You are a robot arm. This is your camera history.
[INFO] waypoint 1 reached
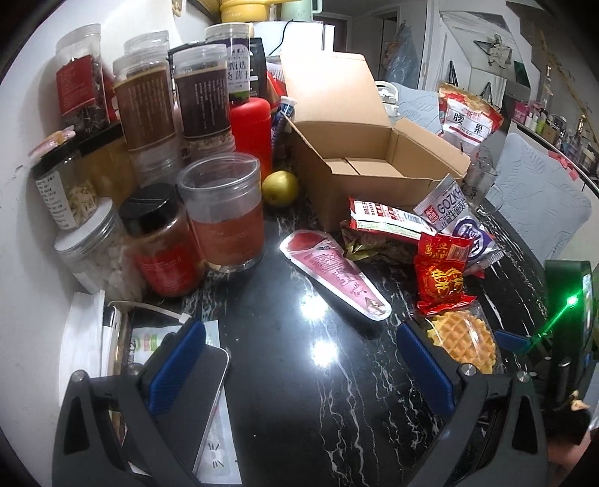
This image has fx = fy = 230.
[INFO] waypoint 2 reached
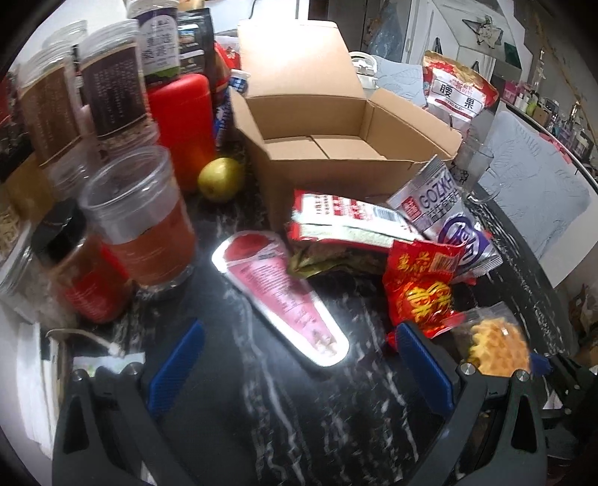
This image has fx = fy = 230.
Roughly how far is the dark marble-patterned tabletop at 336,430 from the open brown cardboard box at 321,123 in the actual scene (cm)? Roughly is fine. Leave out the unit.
45
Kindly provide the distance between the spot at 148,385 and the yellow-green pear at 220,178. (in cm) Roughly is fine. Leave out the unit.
22
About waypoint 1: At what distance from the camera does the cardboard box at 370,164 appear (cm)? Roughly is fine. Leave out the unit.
46
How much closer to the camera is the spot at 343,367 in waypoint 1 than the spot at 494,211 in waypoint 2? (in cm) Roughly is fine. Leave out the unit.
14
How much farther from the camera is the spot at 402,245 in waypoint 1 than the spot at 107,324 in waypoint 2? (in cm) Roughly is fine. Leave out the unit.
8
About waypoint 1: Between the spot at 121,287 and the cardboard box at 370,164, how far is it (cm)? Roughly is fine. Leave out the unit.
49
